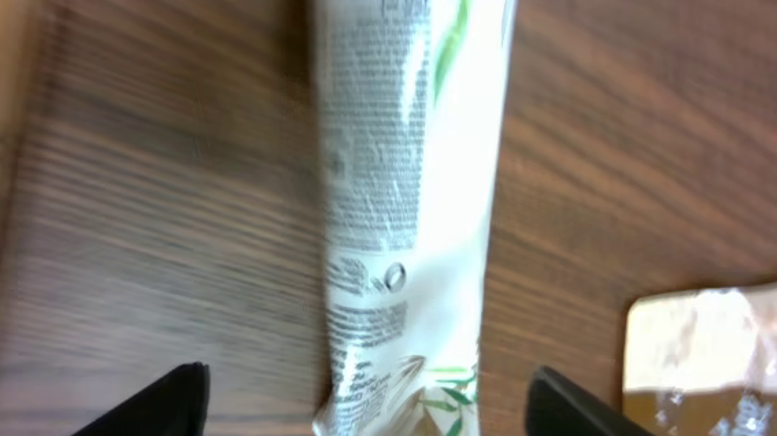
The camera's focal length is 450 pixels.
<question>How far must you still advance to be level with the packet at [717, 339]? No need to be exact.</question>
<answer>Roughly 3 in ahead of the tips.</answer>
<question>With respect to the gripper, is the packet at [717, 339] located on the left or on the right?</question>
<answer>The answer is right.</answer>
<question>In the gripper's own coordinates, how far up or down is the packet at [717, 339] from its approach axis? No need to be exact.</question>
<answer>Move the gripper 2 in down.</answer>
